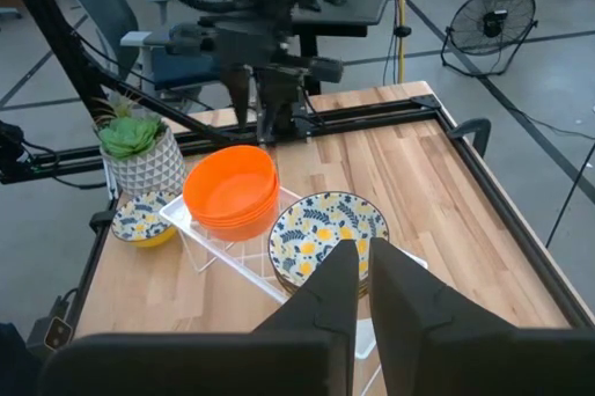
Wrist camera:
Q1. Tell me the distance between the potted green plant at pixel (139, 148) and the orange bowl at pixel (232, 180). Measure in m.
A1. About 0.259 meters.

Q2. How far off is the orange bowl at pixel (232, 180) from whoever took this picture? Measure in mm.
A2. 529 millimeters or so.

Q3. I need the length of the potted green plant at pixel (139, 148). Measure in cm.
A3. I'd say 18.5 centimeters.

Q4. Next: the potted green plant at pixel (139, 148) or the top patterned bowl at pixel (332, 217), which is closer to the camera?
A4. The top patterned bowl sits closer.

